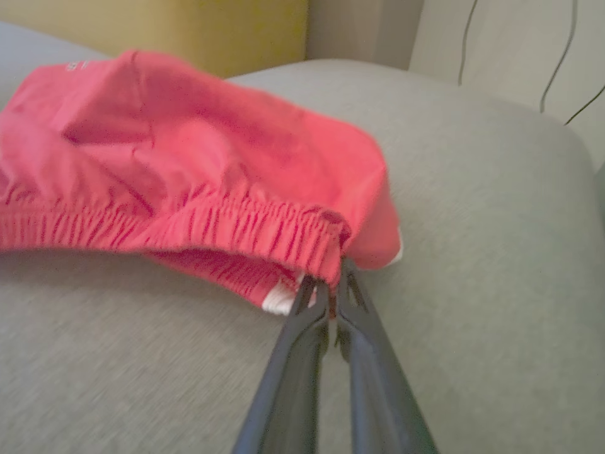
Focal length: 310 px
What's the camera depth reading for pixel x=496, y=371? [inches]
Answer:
Around 5.6 in.
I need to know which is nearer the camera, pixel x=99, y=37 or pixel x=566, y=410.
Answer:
I'd say pixel x=566, y=410.
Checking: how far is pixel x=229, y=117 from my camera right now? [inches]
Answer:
That's 6.1 in.
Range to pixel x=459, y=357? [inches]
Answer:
It's 5.7 in away.
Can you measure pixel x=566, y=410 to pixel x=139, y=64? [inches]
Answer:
I get 10.2 in.
